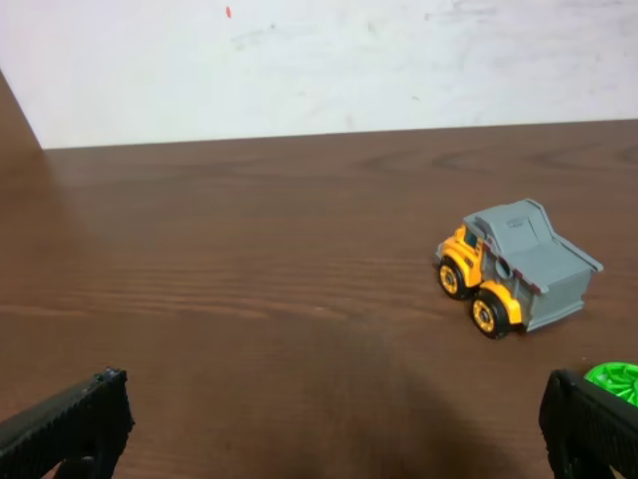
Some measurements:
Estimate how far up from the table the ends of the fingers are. 15.9 centimetres.
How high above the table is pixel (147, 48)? 13.4 centimetres.
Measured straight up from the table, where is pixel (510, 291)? 4.0 centimetres.
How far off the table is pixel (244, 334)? 0.0 centimetres.
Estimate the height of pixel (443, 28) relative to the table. 12.8 centimetres.
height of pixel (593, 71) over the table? 6.6 centimetres.
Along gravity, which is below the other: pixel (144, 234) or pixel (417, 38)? Pixel (144, 234).
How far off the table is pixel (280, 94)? 6.0 centimetres.
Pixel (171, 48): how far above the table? 13.1 centimetres.
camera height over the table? 24.2 centimetres.
